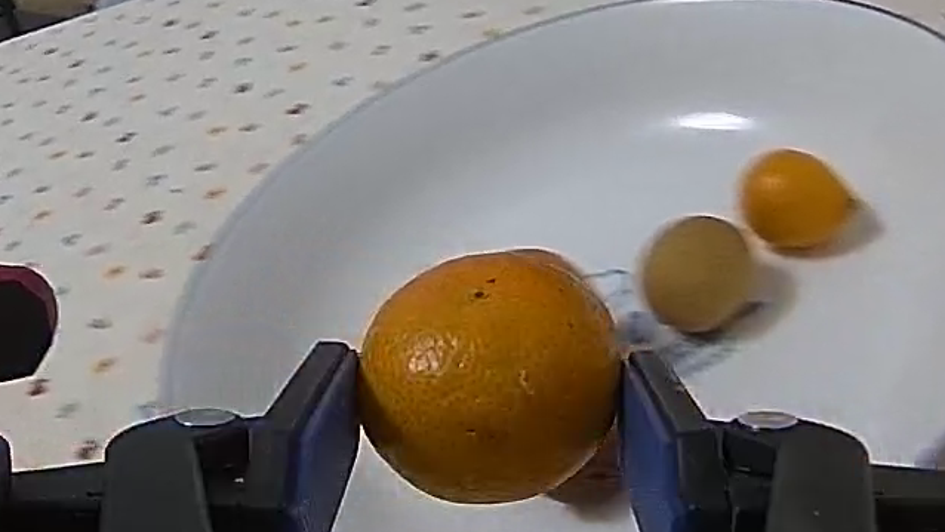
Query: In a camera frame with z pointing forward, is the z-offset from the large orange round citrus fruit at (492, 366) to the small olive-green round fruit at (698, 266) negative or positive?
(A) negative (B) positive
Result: (B)
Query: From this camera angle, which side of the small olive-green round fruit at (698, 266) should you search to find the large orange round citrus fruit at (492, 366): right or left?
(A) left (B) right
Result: (A)
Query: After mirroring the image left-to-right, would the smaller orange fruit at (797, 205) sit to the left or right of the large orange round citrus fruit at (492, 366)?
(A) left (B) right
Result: (A)
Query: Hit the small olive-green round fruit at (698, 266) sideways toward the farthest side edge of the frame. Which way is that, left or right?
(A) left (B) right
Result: (A)
